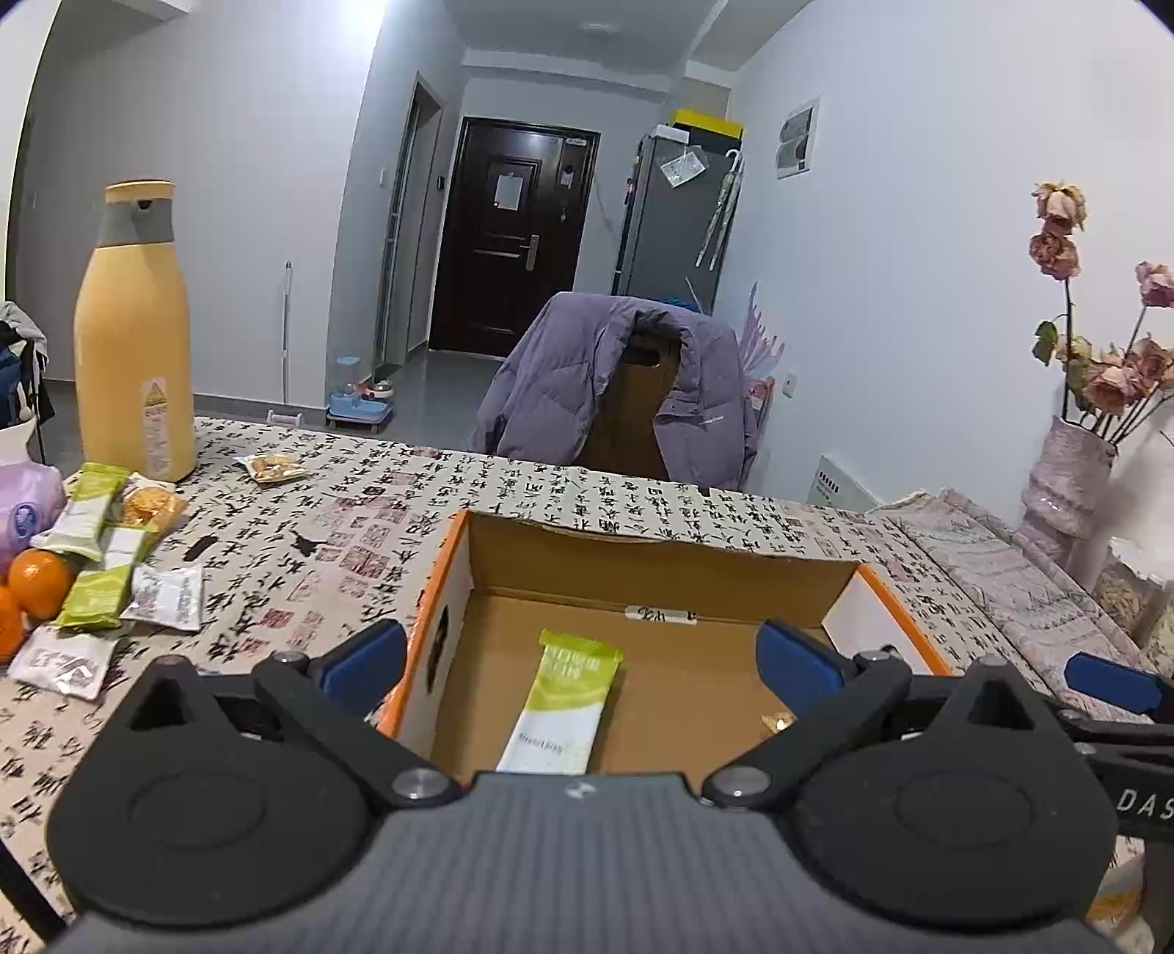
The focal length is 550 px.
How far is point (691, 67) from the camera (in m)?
2.838
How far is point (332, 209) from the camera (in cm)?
219.2
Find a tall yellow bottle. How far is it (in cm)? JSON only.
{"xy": [133, 338], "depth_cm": 36.9}
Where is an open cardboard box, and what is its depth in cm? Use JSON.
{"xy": [665, 549], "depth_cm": 40.3}
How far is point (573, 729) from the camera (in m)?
0.281
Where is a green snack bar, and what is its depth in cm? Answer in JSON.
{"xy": [566, 698], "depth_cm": 30.2}
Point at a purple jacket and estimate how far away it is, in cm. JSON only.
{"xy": [546, 381], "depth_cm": 116.5}
